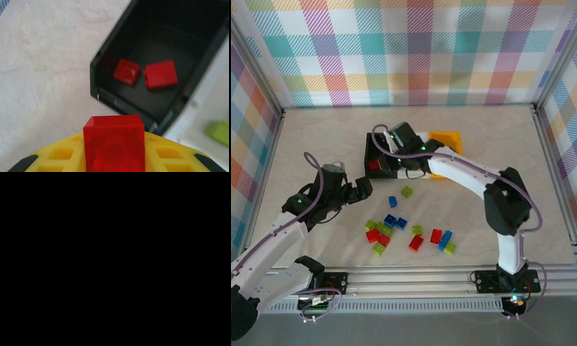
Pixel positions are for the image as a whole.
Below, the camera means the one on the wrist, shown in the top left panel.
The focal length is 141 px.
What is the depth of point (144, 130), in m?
0.071
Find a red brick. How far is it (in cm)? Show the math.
Position in the image: (113, 141)
Edge pixels: (84, 144), (144, 143)
Size in the image = √((144 − 84)² + (144 − 143)²) = 60 px
Physical size ≈ 3.0 cm
Distance from the camera = focal length × physical size ÷ size in the image = 141 × 3.0 ÷ 60 = 7.0 cm
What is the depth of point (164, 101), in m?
0.215
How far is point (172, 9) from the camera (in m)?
0.199
